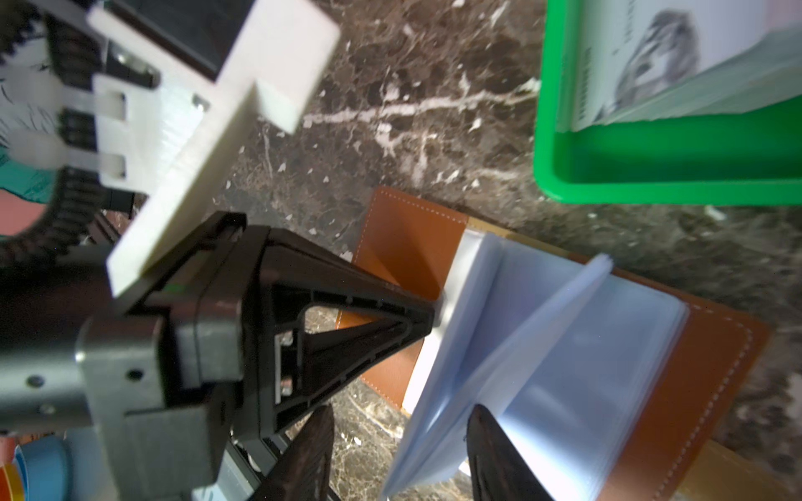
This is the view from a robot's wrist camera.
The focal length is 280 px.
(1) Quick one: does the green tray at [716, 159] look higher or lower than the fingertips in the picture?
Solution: higher
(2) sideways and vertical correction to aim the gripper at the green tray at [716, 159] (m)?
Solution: right by 0.111 meters, up by 0.073 meters
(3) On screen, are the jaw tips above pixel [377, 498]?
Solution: yes
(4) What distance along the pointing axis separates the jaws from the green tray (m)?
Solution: 0.038 meters
